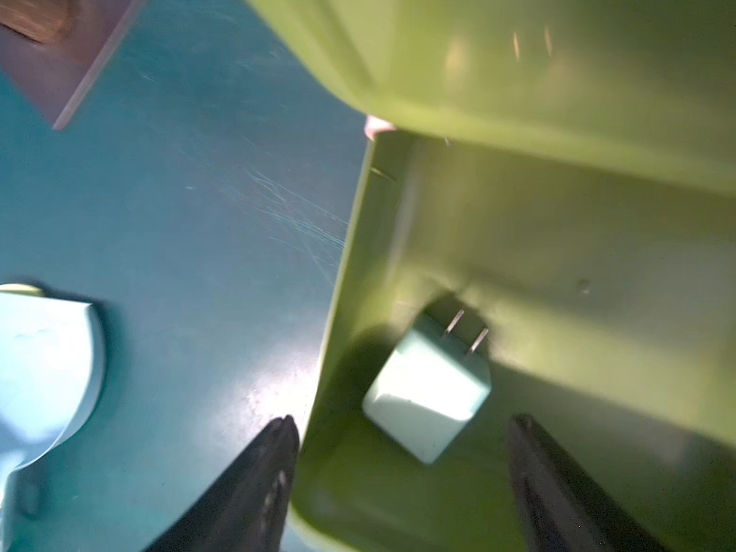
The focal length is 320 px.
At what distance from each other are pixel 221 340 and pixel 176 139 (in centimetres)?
16.3

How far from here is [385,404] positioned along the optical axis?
0.151 meters

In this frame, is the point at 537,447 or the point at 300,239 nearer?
the point at 537,447

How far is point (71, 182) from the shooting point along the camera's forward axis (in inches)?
12.26

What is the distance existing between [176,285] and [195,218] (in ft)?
0.182

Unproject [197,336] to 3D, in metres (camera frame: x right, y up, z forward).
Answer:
(-0.139, -0.046, 0.278)

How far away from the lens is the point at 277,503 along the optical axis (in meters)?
0.092

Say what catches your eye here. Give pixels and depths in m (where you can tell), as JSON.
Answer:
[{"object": "mint-green plug", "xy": [426, 388], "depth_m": 0.145}, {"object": "open drawer", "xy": [580, 285]}]

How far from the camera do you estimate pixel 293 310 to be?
0.255 metres

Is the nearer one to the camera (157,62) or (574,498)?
(574,498)

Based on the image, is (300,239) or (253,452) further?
(300,239)

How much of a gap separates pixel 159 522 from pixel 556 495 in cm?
33.8

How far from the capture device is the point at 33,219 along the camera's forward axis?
1.062ft

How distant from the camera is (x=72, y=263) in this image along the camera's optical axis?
31.2cm

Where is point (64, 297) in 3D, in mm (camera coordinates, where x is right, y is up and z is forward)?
(-274, -18, 314)

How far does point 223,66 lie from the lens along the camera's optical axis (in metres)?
0.268

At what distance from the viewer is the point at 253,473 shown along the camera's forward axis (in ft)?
0.269

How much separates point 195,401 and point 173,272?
0.102m
